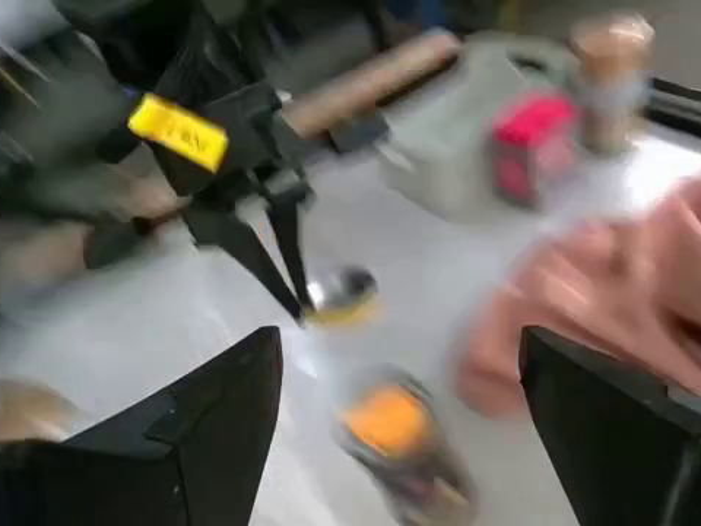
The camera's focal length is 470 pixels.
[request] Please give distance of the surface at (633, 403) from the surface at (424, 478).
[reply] approximately 180 millimeters
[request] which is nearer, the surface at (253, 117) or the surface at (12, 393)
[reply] the surface at (253, 117)
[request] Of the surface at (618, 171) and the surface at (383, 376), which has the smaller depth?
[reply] the surface at (383, 376)
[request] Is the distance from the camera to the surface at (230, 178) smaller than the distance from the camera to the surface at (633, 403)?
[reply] no
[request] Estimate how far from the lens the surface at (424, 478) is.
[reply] approximately 226 millimeters
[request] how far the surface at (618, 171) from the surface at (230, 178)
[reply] approximately 369 millimeters
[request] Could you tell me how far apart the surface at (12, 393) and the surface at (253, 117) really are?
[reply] approximately 247 millimeters
